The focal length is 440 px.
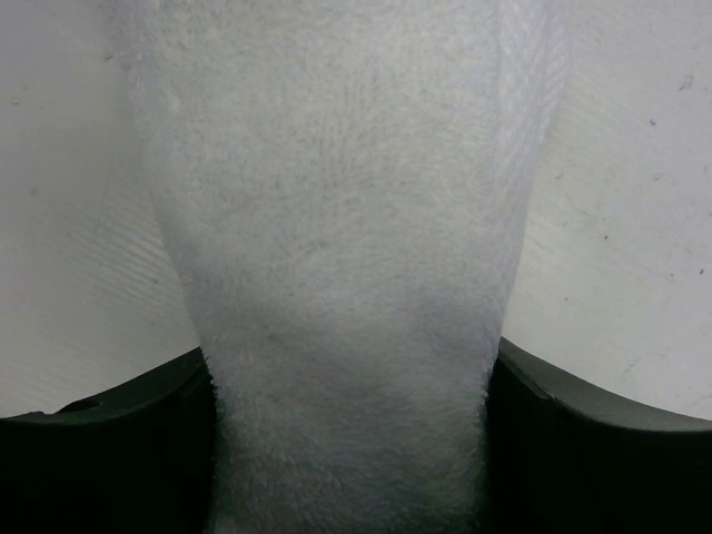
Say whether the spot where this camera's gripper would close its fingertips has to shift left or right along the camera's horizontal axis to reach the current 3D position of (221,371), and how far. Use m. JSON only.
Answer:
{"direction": "left", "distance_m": 0.027}

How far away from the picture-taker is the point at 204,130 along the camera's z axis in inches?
3.02

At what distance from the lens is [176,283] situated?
16.6 cm

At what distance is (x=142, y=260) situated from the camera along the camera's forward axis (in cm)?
16.4

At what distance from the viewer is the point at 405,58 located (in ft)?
0.247

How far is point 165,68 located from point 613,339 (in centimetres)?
18.8

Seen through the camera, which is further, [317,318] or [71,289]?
[71,289]

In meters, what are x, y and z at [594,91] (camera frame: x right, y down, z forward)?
(0.090, -0.071, 0.170)

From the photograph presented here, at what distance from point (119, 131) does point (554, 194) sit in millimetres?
167

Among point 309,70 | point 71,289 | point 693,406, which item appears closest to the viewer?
point 309,70

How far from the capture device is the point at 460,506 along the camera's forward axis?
91 mm

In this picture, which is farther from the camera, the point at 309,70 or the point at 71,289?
the point at 71,289

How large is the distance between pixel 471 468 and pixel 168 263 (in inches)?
5.09

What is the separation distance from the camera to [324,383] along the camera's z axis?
0.080 metres

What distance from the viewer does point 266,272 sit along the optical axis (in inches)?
3.05

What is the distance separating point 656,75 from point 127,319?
8.96 inches

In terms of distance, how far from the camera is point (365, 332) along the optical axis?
0.255ft

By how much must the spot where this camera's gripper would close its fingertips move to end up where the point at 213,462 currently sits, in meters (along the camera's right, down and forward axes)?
(-0.032, 0.023, -0.054)

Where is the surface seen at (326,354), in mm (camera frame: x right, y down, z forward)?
(-7, 14, 78)

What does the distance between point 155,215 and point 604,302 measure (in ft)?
0.598

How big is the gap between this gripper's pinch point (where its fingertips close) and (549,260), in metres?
0.084

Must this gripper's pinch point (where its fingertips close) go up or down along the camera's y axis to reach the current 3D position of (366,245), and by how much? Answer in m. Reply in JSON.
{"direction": "up", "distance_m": 0.023}

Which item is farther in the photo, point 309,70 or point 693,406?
point 693,406

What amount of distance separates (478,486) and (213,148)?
0.087 meters

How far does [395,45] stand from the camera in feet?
0.245

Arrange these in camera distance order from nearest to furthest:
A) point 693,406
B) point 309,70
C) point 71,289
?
point 309,70 < point 71,289 < point 693,406

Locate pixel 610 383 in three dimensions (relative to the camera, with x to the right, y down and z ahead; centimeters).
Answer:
(10.5, 4.7, 18.6)
